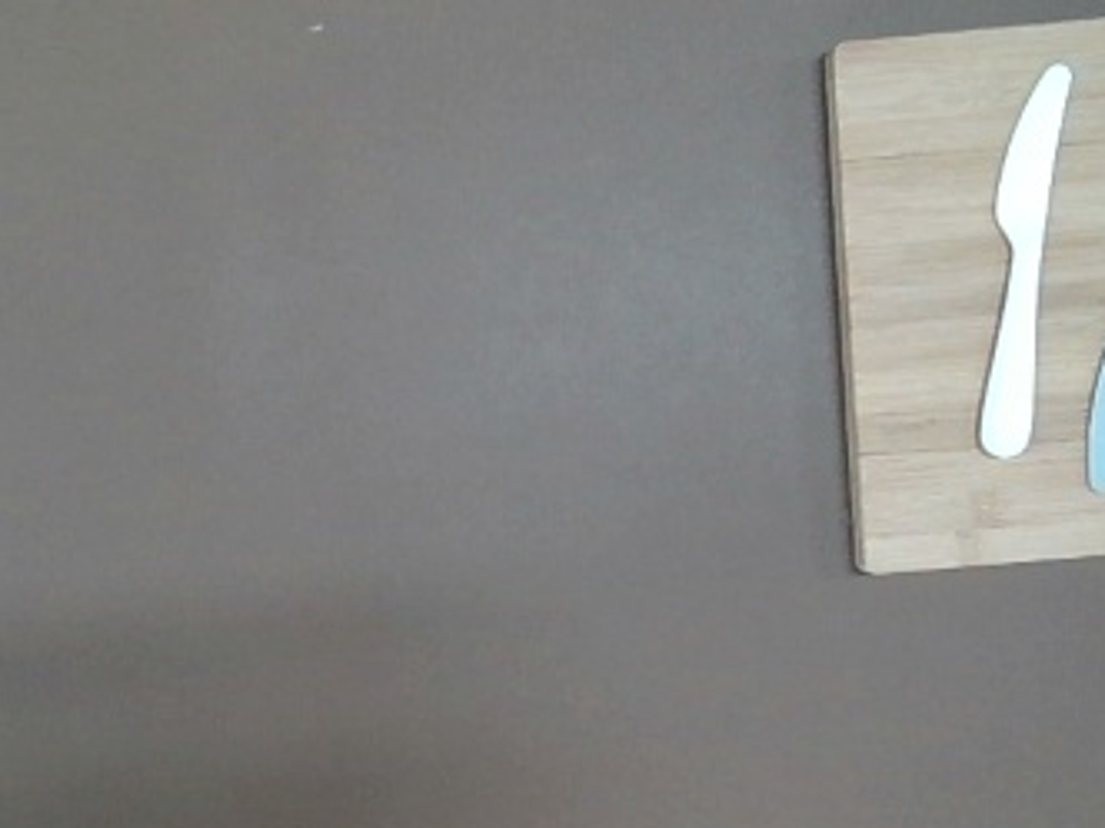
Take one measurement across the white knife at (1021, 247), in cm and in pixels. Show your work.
Actual size: about 16.9 cm
Edge pixels: (998, 457), (1040, 77)
Size in the image = sqrt((1040 - 998)^2 + (457 - 77)^2) = 382 px
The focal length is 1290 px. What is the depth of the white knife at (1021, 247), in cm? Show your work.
Depth = focal length * actual size / size in the image = 1290 * 16.9 / 382 = 57.1 cm
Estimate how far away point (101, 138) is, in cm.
58.8
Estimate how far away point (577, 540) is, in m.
0.605
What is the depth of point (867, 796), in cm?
61.5
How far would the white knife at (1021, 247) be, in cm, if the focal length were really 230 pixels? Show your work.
Depth = focal length * actual size / size in the image = 230 * 16.9 / 382 = 10.2 cm
